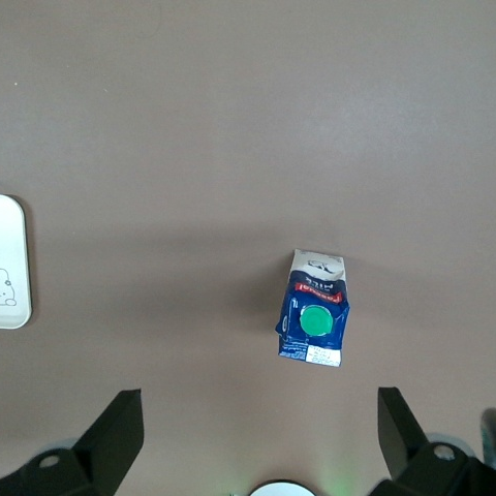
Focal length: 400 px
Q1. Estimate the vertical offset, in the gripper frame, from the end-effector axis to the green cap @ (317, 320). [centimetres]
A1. For the arm to point straight at the green cap @ (317, 320), its up/down shift in the gripper's own frame is 4.7 centimeters down.

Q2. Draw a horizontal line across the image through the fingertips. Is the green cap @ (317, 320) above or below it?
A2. In the image, the green cap @ (317, 320) is above the fingertips.

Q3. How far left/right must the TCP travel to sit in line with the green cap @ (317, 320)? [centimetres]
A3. Roughly 4.6 centimeters to the right for the green cap @ (317, 320).

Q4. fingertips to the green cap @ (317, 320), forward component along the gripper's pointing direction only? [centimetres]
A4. Approximately 26.0 centimeters.

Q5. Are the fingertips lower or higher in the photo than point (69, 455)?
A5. In the photo, the fingertips appear higher than point (69, 455).

